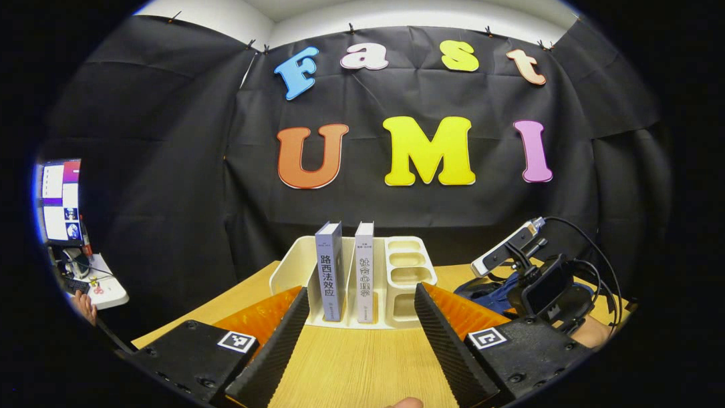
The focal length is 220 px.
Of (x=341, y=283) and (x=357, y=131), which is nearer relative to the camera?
(x=341, y=283)

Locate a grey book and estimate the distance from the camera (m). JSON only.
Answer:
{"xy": [331, 272], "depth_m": 0.376}

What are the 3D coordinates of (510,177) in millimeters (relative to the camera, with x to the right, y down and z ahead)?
(546, -108, 637)

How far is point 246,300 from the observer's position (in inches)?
17.02

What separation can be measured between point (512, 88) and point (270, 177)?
1.13m

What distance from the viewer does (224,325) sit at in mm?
73

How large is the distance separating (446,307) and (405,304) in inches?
11.79

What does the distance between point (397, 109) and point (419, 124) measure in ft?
0.37

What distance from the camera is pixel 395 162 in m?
0.74

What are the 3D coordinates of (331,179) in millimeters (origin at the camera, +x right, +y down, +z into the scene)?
(-115, -101, 775)

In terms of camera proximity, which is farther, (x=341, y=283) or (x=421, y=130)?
(x=421, y=130)

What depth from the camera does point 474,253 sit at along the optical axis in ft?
2.32

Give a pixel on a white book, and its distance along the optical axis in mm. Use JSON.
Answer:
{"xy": [365, 272], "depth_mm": 383}

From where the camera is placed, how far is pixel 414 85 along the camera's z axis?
72.2cm

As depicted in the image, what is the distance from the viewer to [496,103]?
63.6 centimetres

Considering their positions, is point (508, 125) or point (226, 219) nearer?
point (508, 125)

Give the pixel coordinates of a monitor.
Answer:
(61,199)

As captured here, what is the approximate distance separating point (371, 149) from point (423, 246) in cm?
44.8

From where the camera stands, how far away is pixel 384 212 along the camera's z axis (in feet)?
2.46

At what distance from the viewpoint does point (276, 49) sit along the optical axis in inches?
32.80
